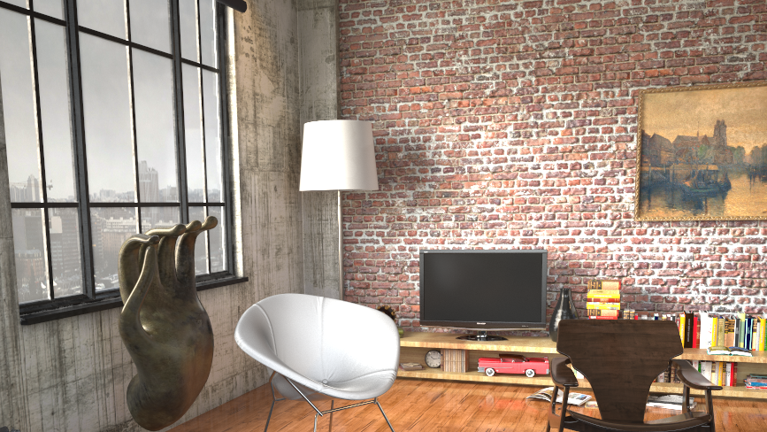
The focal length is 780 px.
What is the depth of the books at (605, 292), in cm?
656.3
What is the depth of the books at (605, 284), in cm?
656.3
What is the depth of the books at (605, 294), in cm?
656.0
